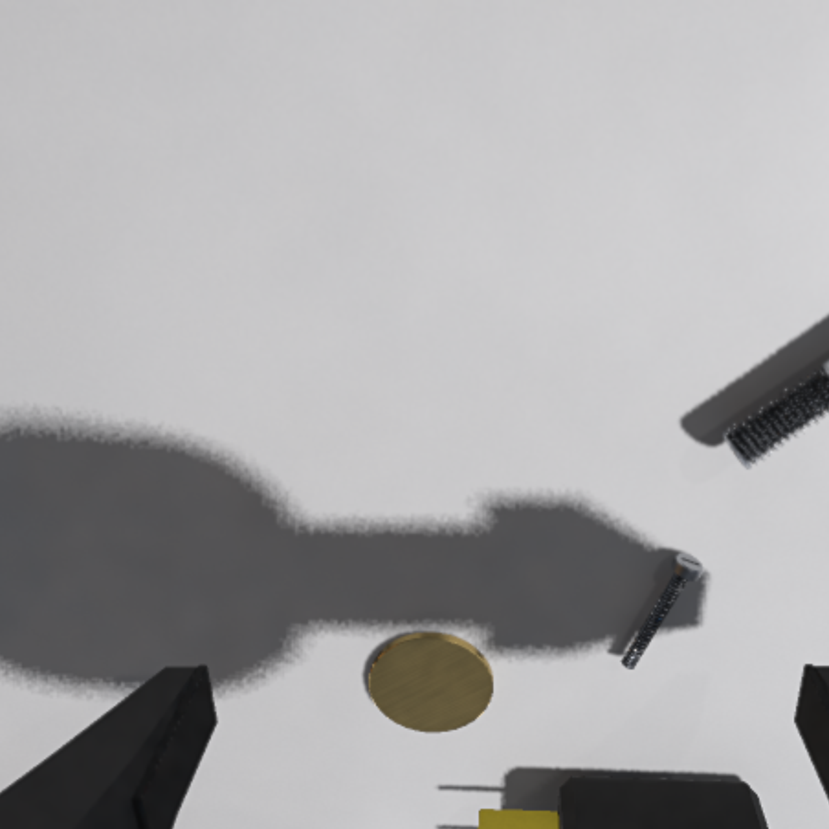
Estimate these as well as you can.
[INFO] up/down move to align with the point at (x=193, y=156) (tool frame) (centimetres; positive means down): -8.4
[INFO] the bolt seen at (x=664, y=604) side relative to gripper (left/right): right
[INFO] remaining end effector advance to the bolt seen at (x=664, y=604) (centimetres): 1.9
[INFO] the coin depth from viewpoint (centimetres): 16.8
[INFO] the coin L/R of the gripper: left
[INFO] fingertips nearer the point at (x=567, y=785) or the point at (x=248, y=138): point at (x=567, y=785)
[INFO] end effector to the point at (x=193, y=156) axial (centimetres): 2.1
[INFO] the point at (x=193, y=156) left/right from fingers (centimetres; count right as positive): -4.7
